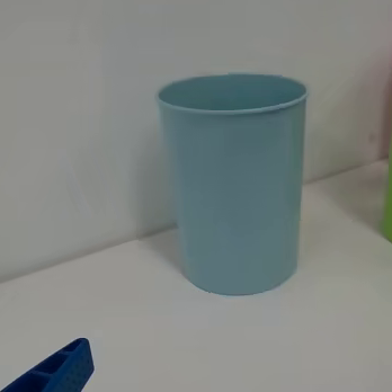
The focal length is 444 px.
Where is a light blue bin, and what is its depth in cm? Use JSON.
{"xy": [232, 187], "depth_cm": 44.4}
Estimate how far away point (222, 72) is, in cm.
59.8
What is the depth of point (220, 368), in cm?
42.6
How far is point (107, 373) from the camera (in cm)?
42.7
